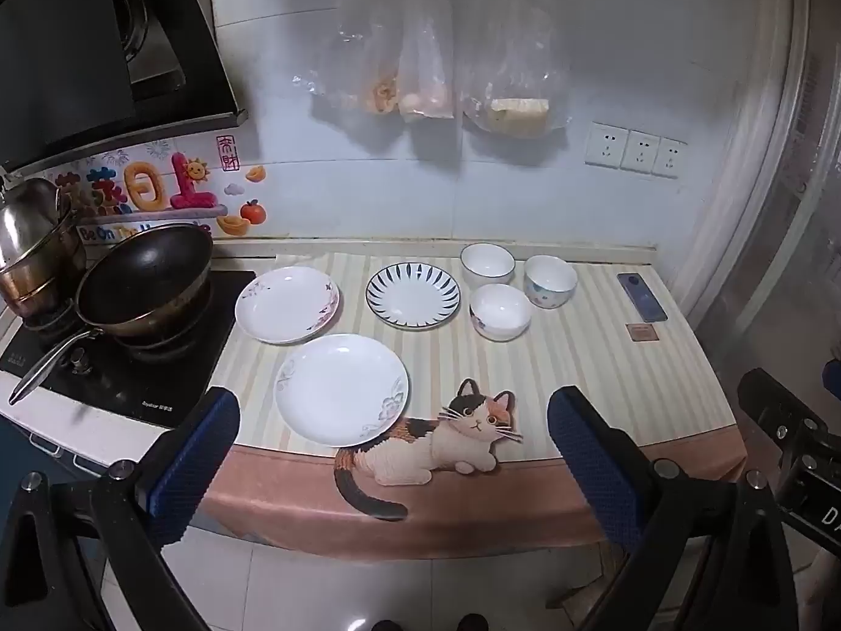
Width-wise, the larger white plate located at [340, 389] comes in at 20.3 centimeters.
From where the picture was taken, the brown label located at [639, 331] is about 62.6 centimeters away.
